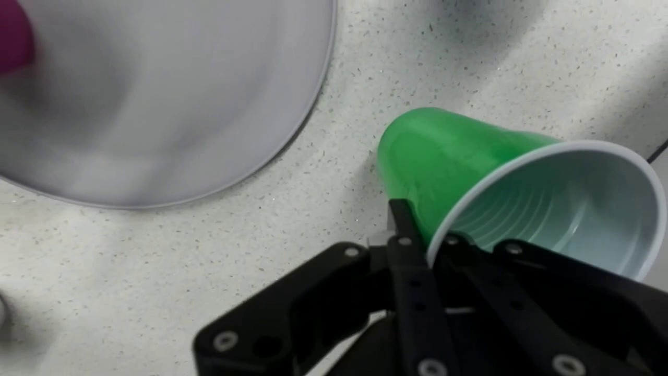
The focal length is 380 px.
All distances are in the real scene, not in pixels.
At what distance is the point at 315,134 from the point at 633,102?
0.259 m

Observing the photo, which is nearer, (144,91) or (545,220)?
(545,220)

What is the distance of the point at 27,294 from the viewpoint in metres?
0.294

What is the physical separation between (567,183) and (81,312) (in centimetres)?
35.4

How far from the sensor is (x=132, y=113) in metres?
0.250

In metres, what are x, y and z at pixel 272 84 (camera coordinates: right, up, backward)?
(-0.044, 0.066, -0.254)

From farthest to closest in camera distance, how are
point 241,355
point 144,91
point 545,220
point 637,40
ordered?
1. point 637,40
2. point 144,91
3. point 545,220
4. point 241,355

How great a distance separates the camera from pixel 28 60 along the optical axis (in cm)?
22.8

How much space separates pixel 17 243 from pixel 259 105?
205 mm

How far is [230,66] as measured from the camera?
0.810 ft

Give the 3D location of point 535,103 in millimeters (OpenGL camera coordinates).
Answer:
(154, 62, -296)

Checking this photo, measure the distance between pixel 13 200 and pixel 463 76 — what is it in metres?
0.329

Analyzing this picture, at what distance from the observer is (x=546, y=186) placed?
0.570 feet

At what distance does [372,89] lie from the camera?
0.892 feet

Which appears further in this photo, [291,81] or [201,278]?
[201,278]

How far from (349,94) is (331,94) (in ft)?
0.044

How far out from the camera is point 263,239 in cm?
30.8

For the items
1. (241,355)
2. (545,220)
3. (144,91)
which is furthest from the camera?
(144,91)

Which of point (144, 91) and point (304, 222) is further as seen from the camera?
point (304, 222)

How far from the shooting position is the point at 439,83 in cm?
27.8

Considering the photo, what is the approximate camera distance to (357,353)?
8.5cm

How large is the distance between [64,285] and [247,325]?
0.286 meters

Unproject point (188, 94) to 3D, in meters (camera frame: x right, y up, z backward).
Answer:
(-0.098, 0.059, -0.250)
